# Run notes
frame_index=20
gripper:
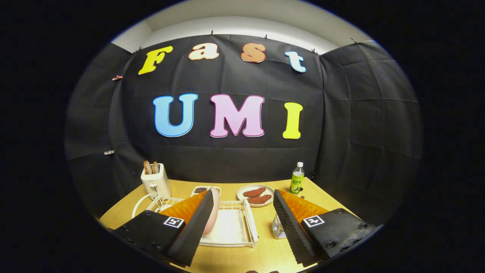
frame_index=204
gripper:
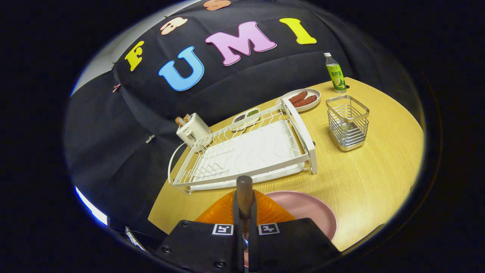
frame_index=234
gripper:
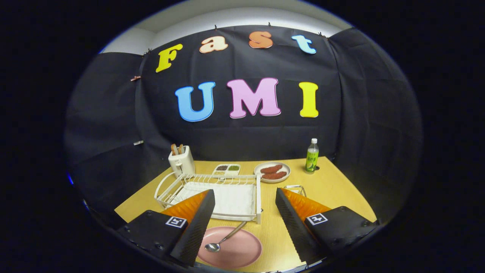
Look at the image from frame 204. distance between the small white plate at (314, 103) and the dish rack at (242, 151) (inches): 13.1
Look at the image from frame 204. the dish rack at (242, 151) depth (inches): 16.1
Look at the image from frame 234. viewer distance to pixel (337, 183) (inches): 17.8
